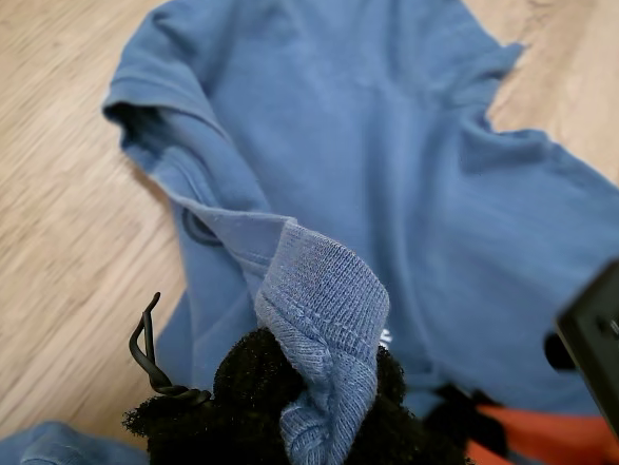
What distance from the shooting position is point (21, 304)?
180 mm

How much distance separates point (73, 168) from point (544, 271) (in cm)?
29.6

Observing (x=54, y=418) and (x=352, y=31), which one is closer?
(x=54, y=418)

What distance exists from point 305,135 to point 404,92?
0.274ft

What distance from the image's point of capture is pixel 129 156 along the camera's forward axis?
0.663 ft

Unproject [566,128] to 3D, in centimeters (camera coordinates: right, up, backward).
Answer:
(20.9, 8.5, -29.2)

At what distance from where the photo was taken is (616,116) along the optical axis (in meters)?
0.31

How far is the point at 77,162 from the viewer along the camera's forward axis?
203mm

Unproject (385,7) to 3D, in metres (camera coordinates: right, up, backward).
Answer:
(0.057, 0.170, -0.274)

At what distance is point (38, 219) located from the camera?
0.19 metres

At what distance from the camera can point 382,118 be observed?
247 mm

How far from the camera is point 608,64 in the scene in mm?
327

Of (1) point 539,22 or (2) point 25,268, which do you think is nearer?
(2) point 25,268

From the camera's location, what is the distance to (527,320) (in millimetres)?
229

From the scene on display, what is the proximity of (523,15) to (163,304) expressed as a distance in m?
0.37

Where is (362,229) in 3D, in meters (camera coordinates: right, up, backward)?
(0.032, 0.002, -0.222)

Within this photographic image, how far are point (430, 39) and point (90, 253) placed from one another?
27.6 centimetres

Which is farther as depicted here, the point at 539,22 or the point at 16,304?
the point at 539,22

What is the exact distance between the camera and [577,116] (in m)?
0.30

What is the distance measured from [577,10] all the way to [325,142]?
12.09 inches

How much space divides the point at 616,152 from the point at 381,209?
0.23m
